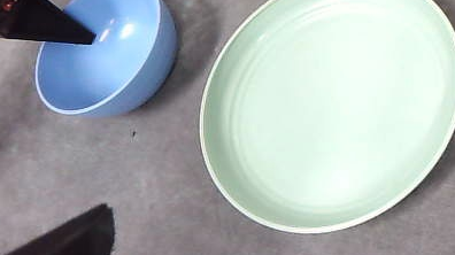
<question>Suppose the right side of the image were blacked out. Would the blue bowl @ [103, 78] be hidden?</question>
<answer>no</answer>
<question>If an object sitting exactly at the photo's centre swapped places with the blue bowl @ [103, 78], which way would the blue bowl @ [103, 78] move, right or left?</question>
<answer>right</answer>
